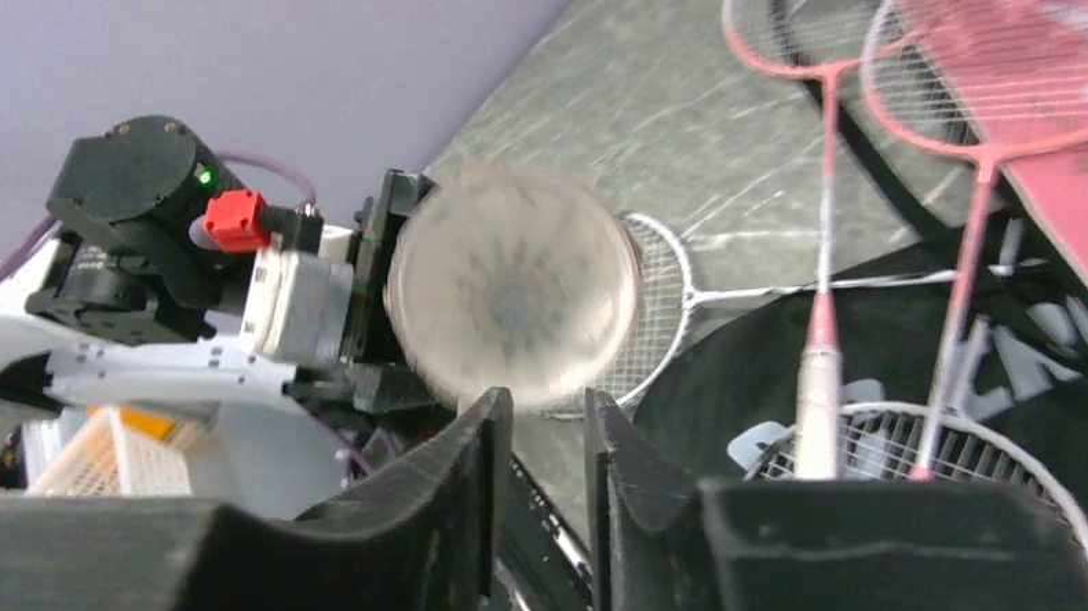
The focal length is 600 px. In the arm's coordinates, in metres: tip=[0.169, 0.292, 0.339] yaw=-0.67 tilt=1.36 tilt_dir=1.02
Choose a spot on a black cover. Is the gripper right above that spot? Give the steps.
Black cover: pixel (1069, 413)
Where the gripper would land: (798, 540)
Gap right in the image ≈ 0.167 m
Gap up in the image ≈ 0.061 m
Image right, in the arm's axes = (cos(yaw), sin(yaw)) = (cos(-0.67), sin(-0.67)) = (0.784, -0.621)
Image up, in the arm's axes = (-sin(yaw), cos(yaw)) = (0.621, 0.784)
Move = gap right * image right + gap up * image up = 0.167 * (0.784, -0.621) + 0.061 * (0.621, 0.784) = (0.169, -0.056) m
Target = tip + move = (0.169, 0.292) + (0.169, -0.056) = (0.338, 0.236) m
Length of the move = sqrt(0.169^2 + (-0.056)^2) = 0.178 m
Lined up (within 0.02 m)? 0.178 >= 0.02, so no
